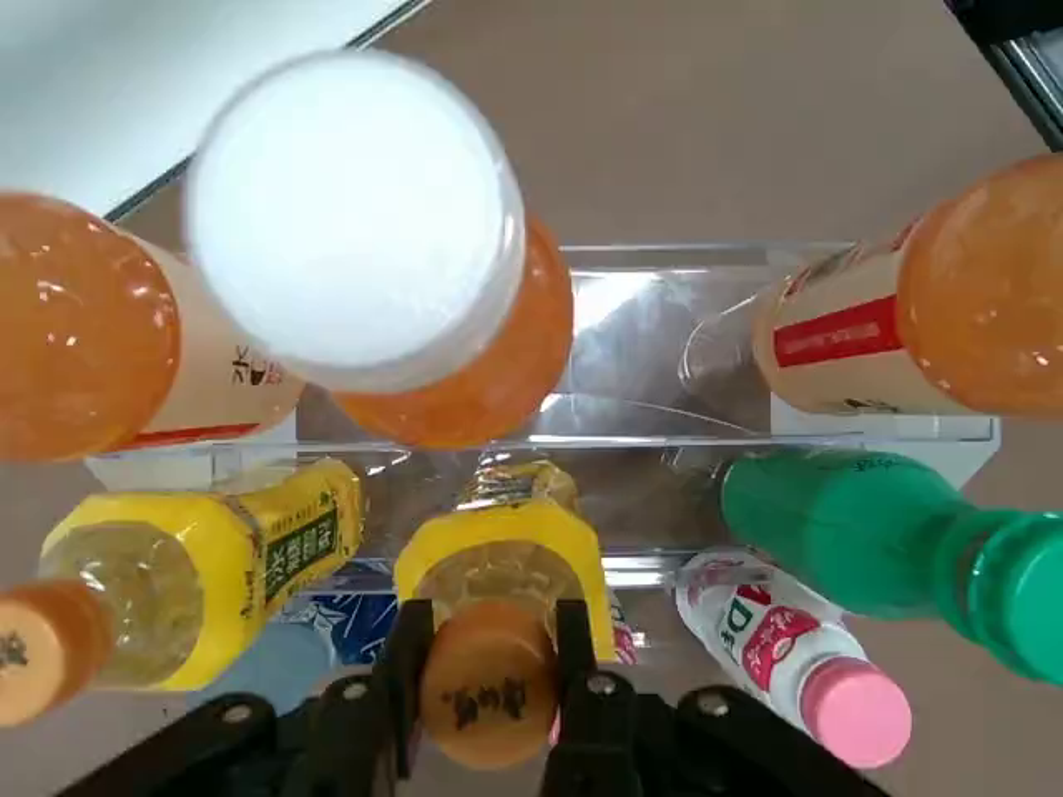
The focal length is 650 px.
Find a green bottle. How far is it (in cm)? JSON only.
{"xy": [869, 527], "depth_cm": 22.4}
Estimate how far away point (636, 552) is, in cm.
38.4
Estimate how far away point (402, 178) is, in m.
0.071
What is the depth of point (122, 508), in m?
0.188
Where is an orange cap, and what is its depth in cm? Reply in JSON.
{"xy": [53, 621], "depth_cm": 14.5}
